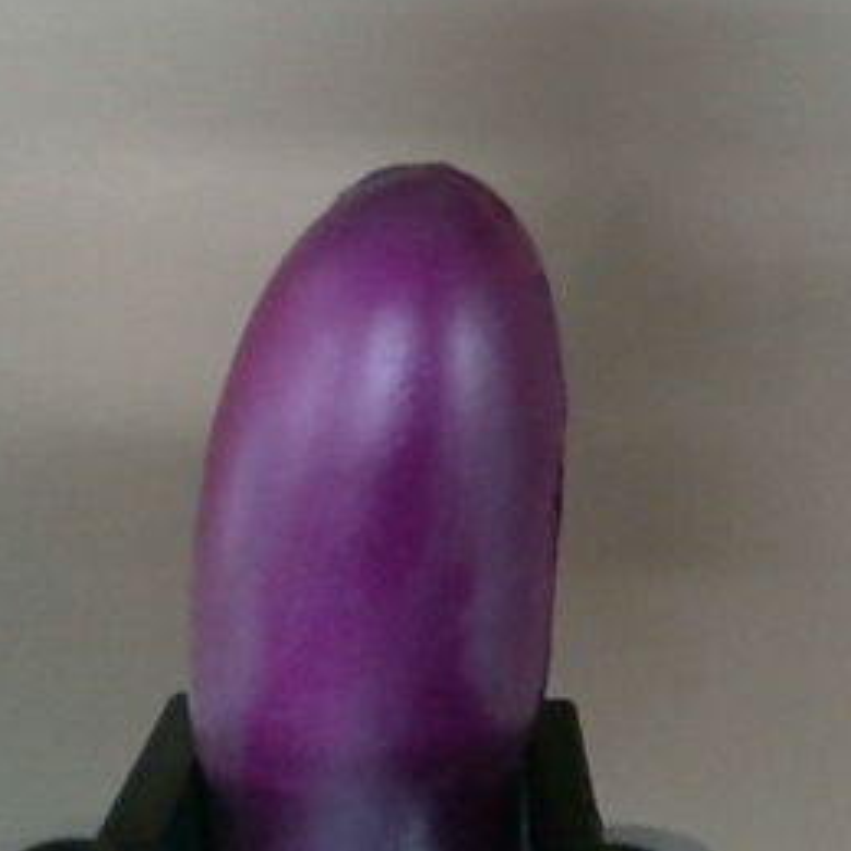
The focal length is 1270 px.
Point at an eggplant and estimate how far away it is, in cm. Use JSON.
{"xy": [384, 456], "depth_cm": 12.0}
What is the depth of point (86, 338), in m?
0.255
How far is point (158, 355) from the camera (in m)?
0.255
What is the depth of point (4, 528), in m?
0.271
